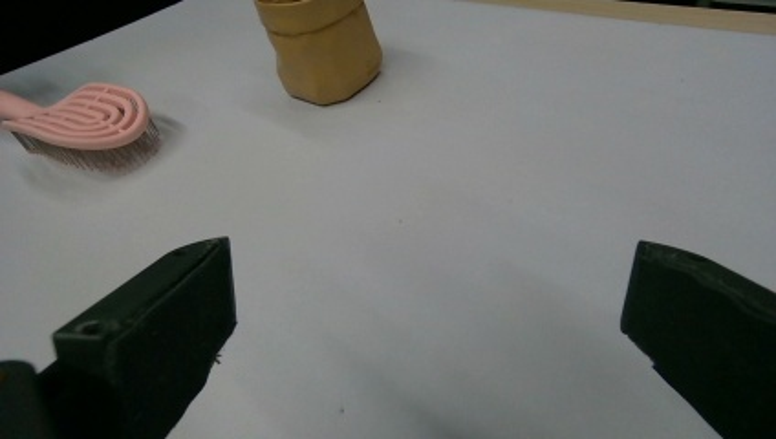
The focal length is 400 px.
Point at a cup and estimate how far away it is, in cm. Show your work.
Pixel: (321, 46)
Opposite edges: (276, 58), (372, 26)
Size in the image = sqrt((372 - 276)^2 + (58 - 26)^2) = 101 px
Physical size: about 7.6 cm
Distance = focal length * physical size / size in the image = 400 * 7.6 / 101 = 30.1 cm
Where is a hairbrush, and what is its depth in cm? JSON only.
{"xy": [86, 116], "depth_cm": 29.8}
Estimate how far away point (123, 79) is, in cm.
41.4
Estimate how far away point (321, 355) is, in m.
0.17
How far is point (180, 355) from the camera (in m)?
0.07
